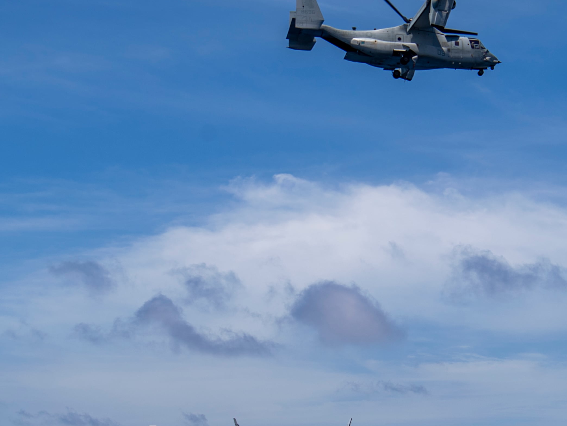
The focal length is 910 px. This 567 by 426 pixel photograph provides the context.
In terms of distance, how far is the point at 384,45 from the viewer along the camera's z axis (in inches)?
1594

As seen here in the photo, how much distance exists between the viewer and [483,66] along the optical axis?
4327 cm

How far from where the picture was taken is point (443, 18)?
42.3 metres

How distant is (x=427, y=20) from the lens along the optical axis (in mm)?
41605
